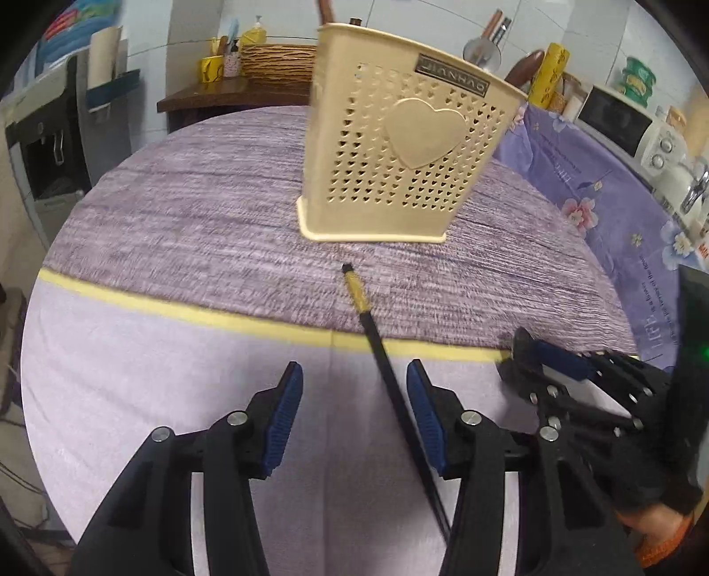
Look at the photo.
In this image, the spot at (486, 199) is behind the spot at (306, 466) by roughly 22.0 centimeters.
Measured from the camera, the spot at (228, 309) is 15.3 centimeters away.
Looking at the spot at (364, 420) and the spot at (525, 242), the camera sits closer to the spot at (364, 420).
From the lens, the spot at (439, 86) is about 11.7 centimeters away.
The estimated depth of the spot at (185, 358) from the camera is 12.8 centimeters.
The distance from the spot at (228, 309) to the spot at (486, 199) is 34.7 centimeters.
